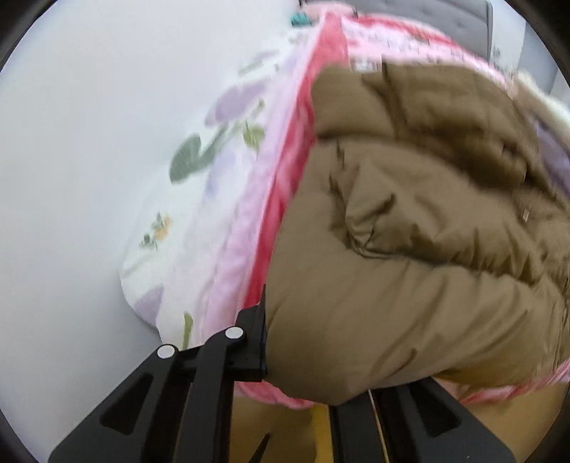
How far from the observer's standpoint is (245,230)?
29.5cm

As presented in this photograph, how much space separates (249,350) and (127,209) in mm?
457

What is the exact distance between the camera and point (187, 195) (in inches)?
15.72

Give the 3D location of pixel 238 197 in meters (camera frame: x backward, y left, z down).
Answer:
(-0.324, 0.066, -0.065)

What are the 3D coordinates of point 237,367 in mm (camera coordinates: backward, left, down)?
(-61, 15, 41)

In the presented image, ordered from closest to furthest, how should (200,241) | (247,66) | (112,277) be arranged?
(200,241) < (112,277) < (247,66)

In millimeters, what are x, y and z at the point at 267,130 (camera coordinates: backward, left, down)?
(-383, 30, -211)

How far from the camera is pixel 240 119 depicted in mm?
470

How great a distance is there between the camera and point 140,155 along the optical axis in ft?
1.237

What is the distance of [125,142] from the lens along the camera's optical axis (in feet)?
1.068

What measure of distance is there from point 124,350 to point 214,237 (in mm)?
356

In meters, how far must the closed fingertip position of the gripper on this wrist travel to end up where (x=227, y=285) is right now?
0.159

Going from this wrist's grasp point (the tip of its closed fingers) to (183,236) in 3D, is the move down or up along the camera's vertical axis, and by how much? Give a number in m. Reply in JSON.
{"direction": "up", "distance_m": 0.042}

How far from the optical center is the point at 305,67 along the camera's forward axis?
46.8 cm

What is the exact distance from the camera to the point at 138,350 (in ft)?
1.233

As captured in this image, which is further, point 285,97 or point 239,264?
point 285,97

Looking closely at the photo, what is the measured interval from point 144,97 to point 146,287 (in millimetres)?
392

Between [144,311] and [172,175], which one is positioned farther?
[172,175]

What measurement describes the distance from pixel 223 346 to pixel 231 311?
20.3 cm

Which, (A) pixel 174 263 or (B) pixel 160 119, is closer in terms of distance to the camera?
(A) pixel 174 263

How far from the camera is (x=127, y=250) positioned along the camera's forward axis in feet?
1.235

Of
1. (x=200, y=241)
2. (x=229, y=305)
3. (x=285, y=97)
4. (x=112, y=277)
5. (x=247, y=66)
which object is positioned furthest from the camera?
(x=247, y=66)

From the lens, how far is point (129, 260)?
0.364m

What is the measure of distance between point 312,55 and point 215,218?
61.8 cm

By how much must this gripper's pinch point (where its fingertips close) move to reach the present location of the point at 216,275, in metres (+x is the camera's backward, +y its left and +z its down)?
(-0.150, 0.088, 0.012)

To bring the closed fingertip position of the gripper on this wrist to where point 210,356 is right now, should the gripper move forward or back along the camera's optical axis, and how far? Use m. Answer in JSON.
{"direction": "back", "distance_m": 0.069}

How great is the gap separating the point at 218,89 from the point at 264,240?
1.846ft
